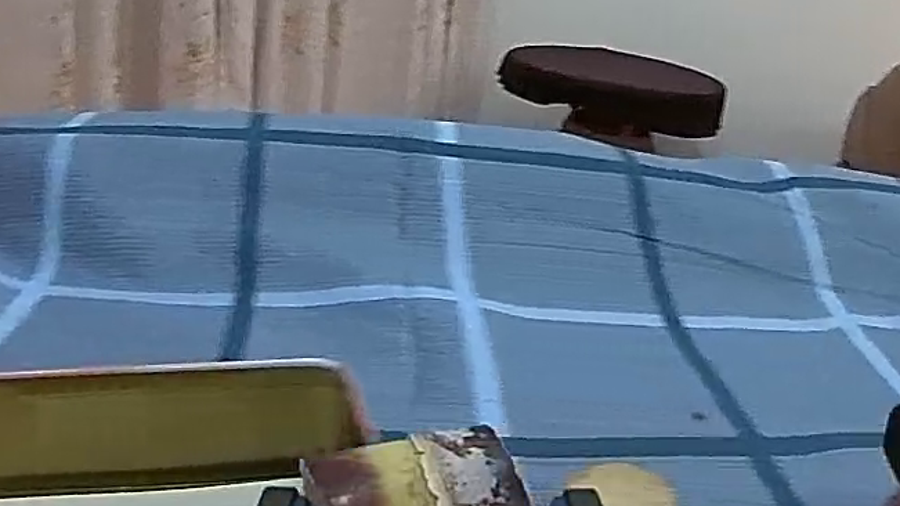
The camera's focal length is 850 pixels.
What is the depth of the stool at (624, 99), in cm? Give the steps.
True size: about 58.2 cm
Edge pixels: (500, 72), (721, 120)
Size in the image = sqrt((721 - 500)^2 + (120 - 72)^2) = 226 px
Distance from the camera = focal length * true size / size in the image = 850 * 58.2 / 226 = 218.9 cm
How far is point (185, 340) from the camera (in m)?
0.353
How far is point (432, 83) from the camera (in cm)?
236.8
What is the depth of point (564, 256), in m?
0.425
